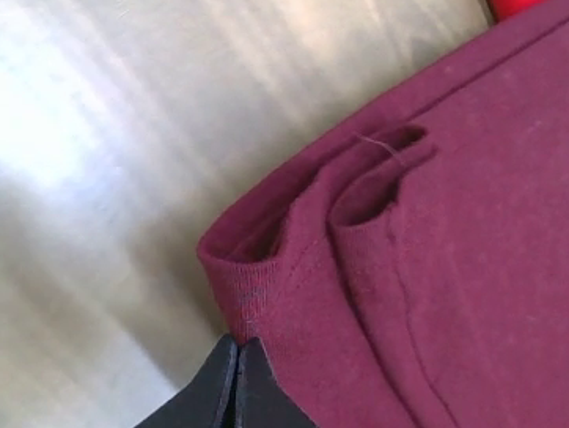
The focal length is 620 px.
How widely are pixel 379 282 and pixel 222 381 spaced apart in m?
0.114

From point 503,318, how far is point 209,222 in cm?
13.1

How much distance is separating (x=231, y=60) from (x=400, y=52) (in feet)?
0.215

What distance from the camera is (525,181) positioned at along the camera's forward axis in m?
0.252

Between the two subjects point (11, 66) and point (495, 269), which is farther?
point (495, 269)

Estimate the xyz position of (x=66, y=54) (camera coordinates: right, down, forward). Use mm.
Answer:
(-63, -46, 180)

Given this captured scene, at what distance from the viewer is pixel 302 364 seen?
0.680 ft

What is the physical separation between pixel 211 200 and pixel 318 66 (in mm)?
60

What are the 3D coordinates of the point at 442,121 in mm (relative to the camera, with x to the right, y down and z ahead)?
(56, -32, 226)

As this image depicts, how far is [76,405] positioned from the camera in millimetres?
182

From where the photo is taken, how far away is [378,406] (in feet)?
0.731

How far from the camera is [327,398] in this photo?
8.34 inches

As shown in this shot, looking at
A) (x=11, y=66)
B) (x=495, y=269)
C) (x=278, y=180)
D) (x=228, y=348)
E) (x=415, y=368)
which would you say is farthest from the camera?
(x=495, y=269)

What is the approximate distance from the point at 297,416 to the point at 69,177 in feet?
0.384

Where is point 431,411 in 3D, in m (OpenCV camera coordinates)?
(0.056, 0.076, 0.231)

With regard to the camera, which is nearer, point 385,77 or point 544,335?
point 385,77

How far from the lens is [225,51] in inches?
7.93

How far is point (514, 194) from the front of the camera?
0.818ft

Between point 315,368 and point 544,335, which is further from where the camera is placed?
point 544,335

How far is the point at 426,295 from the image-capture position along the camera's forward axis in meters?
0.231

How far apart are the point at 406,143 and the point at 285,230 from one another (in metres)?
0.062

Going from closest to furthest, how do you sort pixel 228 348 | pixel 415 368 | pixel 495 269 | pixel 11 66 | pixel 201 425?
pixel 201 425, pixel 228 348, pixel 11 66, pixel 415 368, pixel 495 269

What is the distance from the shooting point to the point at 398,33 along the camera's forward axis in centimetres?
23.0
